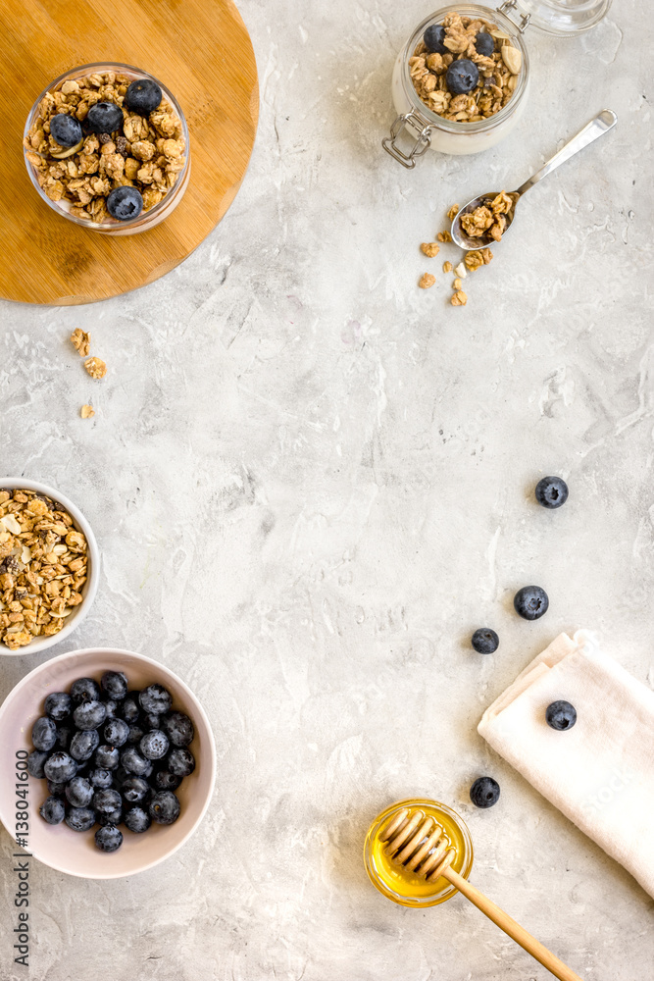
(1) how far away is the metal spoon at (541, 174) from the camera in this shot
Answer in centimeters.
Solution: 54.3cm.
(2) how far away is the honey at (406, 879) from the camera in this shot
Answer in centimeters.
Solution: 54.4cm.
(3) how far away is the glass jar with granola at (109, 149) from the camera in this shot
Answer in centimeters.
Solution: 49.5cm.
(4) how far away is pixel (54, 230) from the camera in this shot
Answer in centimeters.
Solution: 53.1cm.
